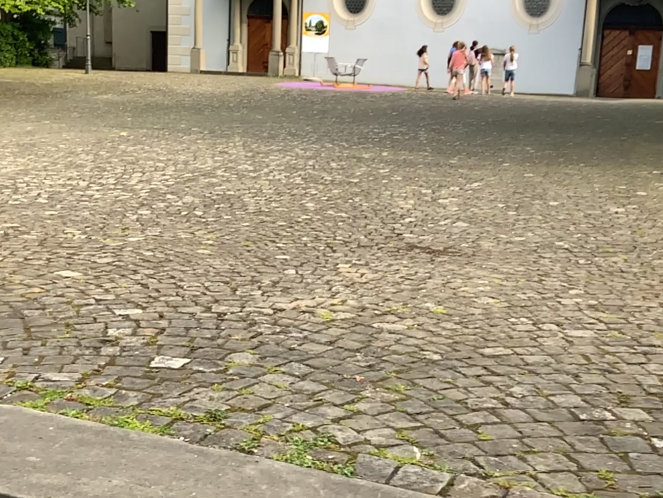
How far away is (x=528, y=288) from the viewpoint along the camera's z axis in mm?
3659

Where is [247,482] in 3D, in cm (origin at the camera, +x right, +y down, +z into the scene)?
(-16, 44, 162)

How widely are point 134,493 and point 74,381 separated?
73cm

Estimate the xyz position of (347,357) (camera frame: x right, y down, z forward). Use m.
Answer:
(0.05, 0.32, 2.51)

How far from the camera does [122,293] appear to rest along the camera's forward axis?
3.29 meters

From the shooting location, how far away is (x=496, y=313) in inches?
126

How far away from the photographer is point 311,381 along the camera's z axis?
7.40 feet

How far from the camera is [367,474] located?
1.69 meters

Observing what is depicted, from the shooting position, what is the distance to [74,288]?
3312 millimetres

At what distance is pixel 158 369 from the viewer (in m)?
2.32

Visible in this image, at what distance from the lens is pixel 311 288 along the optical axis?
3.52 m

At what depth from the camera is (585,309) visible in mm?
3300

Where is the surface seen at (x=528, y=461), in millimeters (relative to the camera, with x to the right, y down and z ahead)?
(408, 441, 1769)
